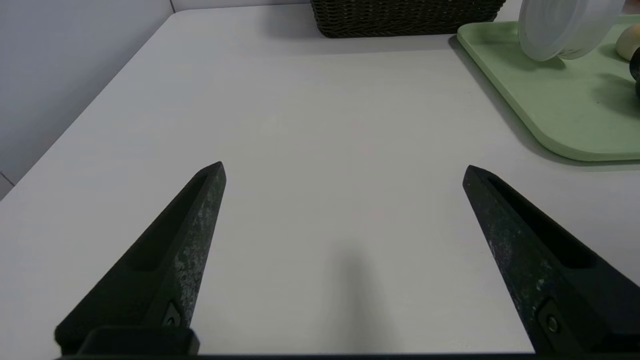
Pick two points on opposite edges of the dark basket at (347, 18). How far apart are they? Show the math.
Actual span ~ 23.3 cm
Edge pixels: (315, 19), (493, 19)
Span in pixels = 493 - 315 = 178 px
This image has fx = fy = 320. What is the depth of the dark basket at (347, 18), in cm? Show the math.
Distance = focal length * actual span / span in pixels = 320 * 23.3 / 178 = 41.9 cm
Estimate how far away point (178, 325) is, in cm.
7.9
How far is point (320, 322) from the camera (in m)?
0.172
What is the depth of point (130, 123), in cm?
31.9
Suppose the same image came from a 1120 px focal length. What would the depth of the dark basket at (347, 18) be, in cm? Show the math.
Distance = focal length * actual span / span in pixels = 1120 * 23.3 / 178 = 146.6 cm
